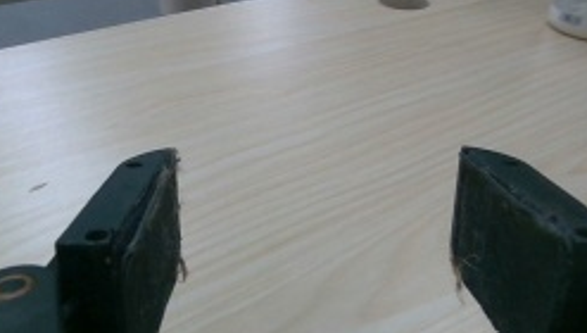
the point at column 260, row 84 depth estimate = 34.4 cm
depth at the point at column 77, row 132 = 29.1 cm
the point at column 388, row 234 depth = 23.3 cm
